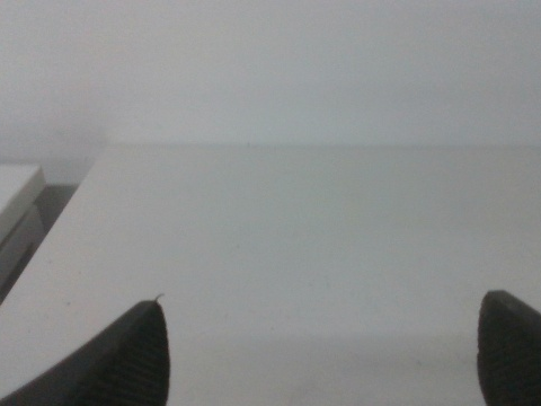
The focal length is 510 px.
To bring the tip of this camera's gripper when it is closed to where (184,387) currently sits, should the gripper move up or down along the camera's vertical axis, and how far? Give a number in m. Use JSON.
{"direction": "down", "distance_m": 0.086}

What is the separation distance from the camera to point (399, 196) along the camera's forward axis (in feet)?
1.710

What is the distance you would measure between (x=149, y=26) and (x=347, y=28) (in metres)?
0.219

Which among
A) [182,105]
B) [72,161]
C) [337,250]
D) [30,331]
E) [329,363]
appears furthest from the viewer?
[72,161]

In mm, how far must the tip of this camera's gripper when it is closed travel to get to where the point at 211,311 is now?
276

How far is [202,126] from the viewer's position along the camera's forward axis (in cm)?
63.7

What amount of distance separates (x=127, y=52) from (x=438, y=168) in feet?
1.239

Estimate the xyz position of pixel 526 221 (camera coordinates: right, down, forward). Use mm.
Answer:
(247, 18, 476)

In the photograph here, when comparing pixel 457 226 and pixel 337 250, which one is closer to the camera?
pixel 337 250

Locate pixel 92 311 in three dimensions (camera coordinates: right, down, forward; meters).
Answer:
(-0.130, 0.080, 0.388)

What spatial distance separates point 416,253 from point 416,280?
0.124 feet

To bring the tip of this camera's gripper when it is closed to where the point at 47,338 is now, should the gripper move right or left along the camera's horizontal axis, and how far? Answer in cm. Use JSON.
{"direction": "left", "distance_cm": 16.6}

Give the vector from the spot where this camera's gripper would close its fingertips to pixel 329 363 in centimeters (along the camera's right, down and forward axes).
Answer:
(2.6, 7.7, 21.8)

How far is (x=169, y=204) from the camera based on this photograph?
0.518 m

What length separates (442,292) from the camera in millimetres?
394

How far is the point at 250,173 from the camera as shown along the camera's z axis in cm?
57.2

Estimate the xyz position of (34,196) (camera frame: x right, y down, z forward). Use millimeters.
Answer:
(-258, -7, 585)

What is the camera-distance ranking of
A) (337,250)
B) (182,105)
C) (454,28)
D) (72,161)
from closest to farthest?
(337,250) → (454,28) → (182,105) → (72,161)

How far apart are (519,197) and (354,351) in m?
0.283

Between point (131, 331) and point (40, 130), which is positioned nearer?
point (131, 331)

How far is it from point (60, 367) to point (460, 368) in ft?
0.985

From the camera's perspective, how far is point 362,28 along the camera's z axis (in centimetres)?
56.7

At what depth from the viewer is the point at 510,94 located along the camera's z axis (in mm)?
599

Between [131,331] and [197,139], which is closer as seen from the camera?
[131,331]

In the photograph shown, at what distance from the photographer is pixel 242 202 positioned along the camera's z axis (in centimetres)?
51.9

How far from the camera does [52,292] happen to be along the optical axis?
1.342ft

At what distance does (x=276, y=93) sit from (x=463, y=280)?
1.049 ft
